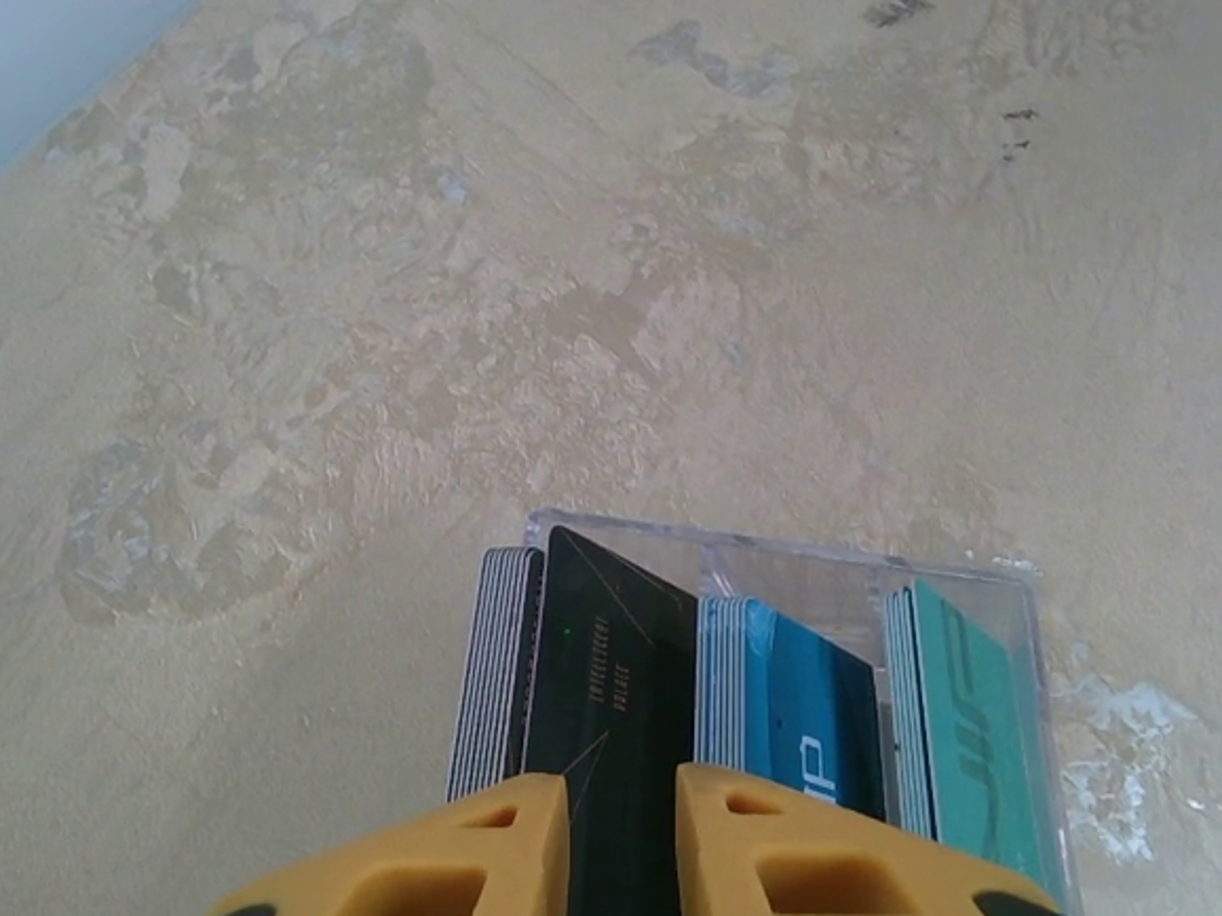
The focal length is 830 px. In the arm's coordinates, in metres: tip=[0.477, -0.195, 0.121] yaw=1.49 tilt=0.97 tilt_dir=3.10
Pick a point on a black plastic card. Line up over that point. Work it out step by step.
Black plastic card: pixel (617, 708)
Going straight down, the gripper lands at: (626, 846)
Offset right in the picture ≈ -0.001 m
Offset up in the picture ≈ 0.022 m
Picture right, in the arm's axes = (cos(yaw), sin(yaw)) = (cos(1.49), sin(1.49)) = (0.081, 0.997)
Picture up, in the arm's axes = (-sin(yaw), cos(yaw)) = (-0.997, 0.081)
Move = offset right · picture right + offset up · picture up = -0.001 · (0.081, 0.997) + 0.022 · (-0.997, 0.081) = (-0.022, 0.001) m
Target = tip + move = (0.477, -0.195) + (-0.022, 0.001) = (0.455, -0.194) m
Distance to move = √((-0.022)² + 0.001²) = 0.022 m
Lined up before the move (within 0.02 m)? 0.022 ≥ 0.02, so no
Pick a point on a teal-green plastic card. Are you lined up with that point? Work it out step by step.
Teal-green plastic card: pixel (976, 739)
Going straight down, the gripper lands at: (626, 846)
Offset right in the picture ≈ 0.069 m
Offset up in the picture ≈ 0.024 m
Picture right, in the arm's axes = (cos(yaw), sin(yaw)) = (cos(1.49), sin(1.49)) = (0.081, 0.997)
Picture up, in the arm's axes = (-sin(yaw), cos(yaw)) = (-0.997, 0.081)
Move = offset right · picture right + offset up · picture up = 0.069 · (0.081, 0.997) + 0.024 · (-0.997, 0.081) = (-0.018, 0.071) m
Target = tip + move = (0.477, -0.195) + (-0.018, 0.071) = (0.459, -0.124) m
Distance to move = √((-0.018)² + 0.071²) = 0.073 m
Lined up (within 0.02 m)? 0.073 ≥ 0.02, so no
